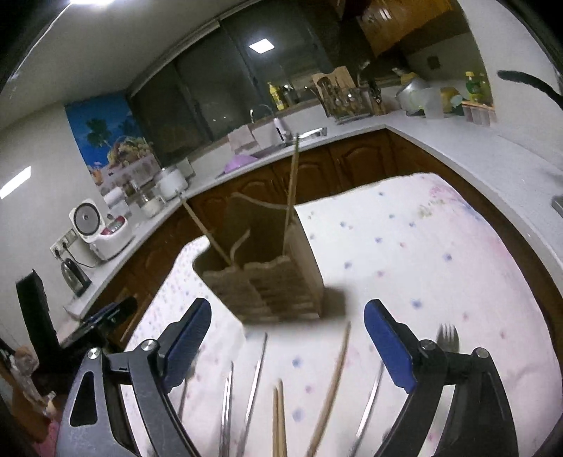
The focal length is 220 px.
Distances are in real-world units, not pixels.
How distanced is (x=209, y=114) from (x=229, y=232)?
6.482 feet

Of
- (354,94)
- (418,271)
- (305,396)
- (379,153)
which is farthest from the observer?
(354,94)

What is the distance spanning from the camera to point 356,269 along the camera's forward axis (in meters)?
0.34

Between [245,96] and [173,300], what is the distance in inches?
71.72

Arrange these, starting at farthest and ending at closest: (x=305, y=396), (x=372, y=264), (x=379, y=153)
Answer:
(x=379, y=153) > (x=372, y=264) > (x=305, y=396)

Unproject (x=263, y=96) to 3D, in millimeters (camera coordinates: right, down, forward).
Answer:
(-190, -1253, 1565)

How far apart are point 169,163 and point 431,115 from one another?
2.41m

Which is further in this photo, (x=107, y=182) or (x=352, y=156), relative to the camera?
(x=107, y=182)

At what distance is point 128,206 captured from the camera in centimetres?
146.8

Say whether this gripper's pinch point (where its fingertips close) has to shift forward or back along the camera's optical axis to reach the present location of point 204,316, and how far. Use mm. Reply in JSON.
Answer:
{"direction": "back", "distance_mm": 23}

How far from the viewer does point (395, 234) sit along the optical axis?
1.167ft

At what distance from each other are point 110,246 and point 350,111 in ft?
5.82

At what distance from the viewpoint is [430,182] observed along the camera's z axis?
0.41 meters

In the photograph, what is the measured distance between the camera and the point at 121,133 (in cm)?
152.9

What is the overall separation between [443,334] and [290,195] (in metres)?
0.25

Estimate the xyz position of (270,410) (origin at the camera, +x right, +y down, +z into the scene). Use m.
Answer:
(-0.018, 0.202, 0.201)

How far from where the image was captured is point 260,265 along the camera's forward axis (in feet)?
0.82

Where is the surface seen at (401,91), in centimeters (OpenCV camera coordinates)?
(62.9, -81.9, 83.9)

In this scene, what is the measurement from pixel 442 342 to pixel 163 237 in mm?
1435

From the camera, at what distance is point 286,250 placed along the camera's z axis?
0.24 m

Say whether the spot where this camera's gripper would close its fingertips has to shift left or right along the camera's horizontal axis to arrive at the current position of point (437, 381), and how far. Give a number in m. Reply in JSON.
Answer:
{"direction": "right", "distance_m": 0.050}

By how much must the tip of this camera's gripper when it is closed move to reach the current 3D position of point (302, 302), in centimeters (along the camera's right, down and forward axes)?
(2.1, 4.5, 15.1)

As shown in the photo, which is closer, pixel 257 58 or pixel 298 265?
pixel 298 265

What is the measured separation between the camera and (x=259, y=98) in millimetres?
1580

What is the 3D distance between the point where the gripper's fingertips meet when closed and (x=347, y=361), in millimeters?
158

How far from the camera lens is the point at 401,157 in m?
0.91

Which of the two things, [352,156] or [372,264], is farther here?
[352,156]
